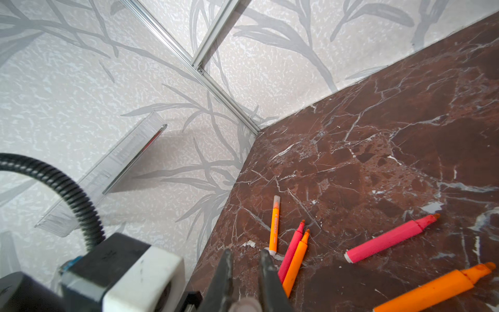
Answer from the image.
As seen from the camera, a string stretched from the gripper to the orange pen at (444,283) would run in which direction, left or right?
right
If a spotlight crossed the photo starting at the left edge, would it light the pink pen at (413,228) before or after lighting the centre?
after
